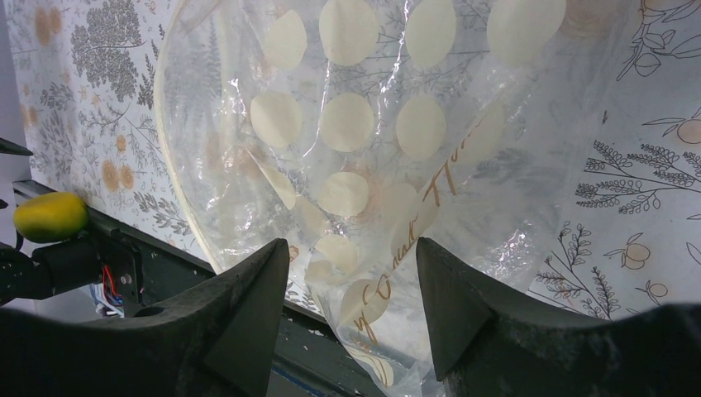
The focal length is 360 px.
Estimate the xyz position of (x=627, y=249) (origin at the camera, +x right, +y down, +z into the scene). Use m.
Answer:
(0.137, 0.023, 0.177)

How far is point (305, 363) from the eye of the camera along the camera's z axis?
315mm

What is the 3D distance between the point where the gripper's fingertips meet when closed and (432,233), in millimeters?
97

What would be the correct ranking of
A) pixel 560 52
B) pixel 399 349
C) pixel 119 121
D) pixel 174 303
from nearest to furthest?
pixel 174 303 < pixel 560 52 < pixel 399 349 < pixel 119 121

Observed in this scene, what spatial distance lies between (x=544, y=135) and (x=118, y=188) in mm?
461

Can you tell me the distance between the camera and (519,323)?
63mm

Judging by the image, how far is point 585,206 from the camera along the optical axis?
0.183 meters

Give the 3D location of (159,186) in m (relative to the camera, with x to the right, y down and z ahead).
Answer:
(-0.211, -0.017, 0.386)

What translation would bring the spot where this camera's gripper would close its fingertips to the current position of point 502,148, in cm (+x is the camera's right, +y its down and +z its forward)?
(8.4, -4.9, 5.0)

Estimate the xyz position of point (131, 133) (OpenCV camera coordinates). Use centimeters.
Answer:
(-24.9, -7.7, 39.6)

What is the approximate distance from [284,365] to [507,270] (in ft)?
0.736

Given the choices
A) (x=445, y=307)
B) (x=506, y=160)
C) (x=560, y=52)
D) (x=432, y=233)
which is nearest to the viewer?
(x=445, y=307)

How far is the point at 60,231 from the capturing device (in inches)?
18.07

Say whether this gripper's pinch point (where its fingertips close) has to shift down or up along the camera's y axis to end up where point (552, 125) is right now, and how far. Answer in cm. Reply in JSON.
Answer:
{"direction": "up", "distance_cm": 5.8}

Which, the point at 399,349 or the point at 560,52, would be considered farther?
the point at 399,349

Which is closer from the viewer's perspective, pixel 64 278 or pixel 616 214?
pixel 616 214

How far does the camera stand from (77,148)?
0.473m

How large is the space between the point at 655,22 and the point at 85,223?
0.611 meters

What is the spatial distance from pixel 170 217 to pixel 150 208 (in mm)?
38

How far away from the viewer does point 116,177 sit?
0.431 m

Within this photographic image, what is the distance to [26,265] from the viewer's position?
0.398 m

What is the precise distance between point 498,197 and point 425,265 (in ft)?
0.304

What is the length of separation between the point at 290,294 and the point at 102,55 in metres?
0.345

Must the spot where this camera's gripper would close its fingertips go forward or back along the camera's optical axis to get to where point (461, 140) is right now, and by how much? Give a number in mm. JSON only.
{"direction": "forward", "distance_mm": 60}

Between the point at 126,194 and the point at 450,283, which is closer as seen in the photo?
the point at 450,283

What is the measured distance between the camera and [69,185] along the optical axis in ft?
1.664

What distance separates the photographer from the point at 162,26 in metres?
0.333
